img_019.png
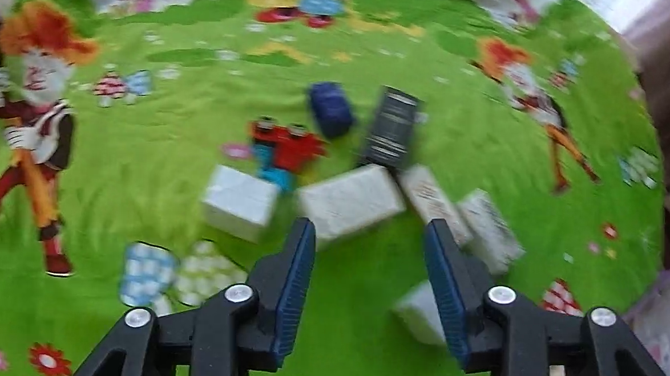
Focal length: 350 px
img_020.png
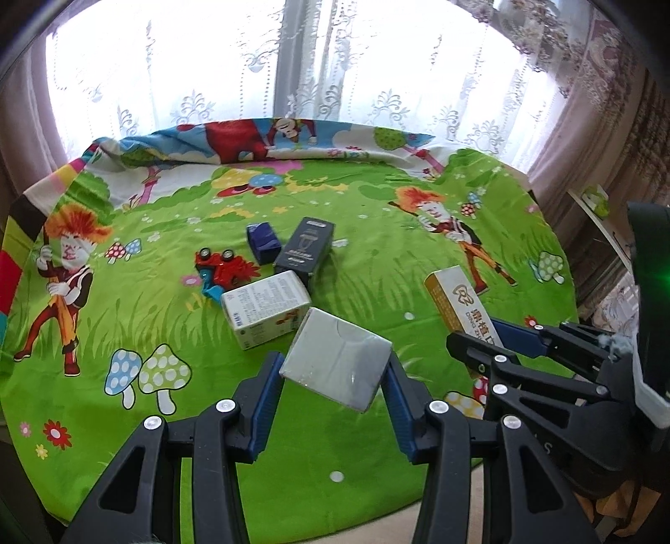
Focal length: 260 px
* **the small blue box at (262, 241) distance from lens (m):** 0.274
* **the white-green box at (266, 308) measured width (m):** 0.070
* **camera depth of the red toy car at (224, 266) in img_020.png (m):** 0.240
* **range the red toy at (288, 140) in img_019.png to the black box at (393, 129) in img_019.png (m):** 0.088
